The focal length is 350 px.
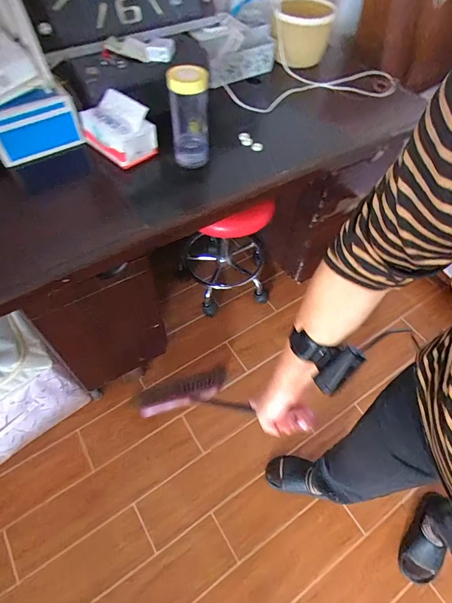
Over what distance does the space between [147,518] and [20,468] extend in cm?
45.6

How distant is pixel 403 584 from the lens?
0.958m

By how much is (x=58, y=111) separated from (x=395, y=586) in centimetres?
145.6

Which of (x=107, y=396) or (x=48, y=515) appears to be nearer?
(x=48, y=515)

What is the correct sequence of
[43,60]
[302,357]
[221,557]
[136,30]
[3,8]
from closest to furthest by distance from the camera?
[302,357] < [3,8] < [43,60] < [136,30] < [221,557]

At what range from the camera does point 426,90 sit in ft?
4.424

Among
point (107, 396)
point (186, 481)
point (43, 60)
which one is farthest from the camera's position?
point (107, 396)

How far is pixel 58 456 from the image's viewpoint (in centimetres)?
115.9

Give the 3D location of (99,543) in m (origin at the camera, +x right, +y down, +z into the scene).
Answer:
(-0.367, 0.699, 1.009)

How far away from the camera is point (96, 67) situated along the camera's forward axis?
78.2 centimetres

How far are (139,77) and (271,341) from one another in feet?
3.122

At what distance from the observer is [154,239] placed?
0.681 metres

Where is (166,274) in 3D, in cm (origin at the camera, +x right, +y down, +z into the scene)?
(-24.3, -11.0, 142.3)

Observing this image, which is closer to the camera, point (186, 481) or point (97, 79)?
point (97, 79)

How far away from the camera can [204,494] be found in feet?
3.571

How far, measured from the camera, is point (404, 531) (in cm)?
100.4

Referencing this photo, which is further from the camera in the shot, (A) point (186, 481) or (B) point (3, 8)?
(A) point (186, 481)

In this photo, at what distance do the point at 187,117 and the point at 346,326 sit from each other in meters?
0.552

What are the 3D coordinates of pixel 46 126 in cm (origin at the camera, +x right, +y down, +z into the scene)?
(-39.0, -37.8, 75.6)

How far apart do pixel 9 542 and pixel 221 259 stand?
1111mm

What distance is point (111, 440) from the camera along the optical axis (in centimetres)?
118.4

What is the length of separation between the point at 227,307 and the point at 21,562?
102.8 cm

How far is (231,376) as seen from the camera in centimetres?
128.4
